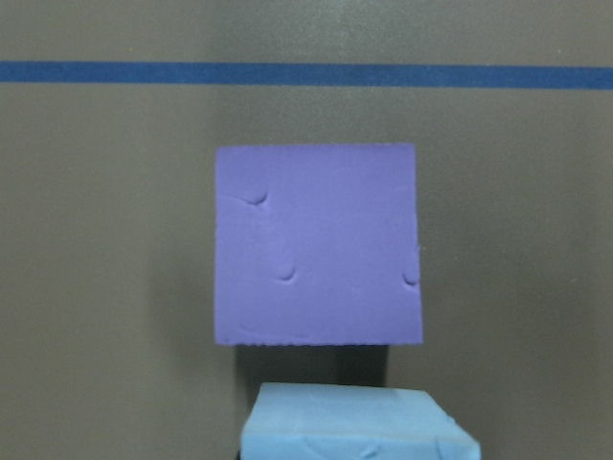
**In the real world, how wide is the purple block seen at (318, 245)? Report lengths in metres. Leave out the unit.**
0.060

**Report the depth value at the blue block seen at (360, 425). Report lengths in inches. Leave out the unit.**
4.9

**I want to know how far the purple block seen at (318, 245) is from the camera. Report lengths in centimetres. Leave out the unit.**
13.1

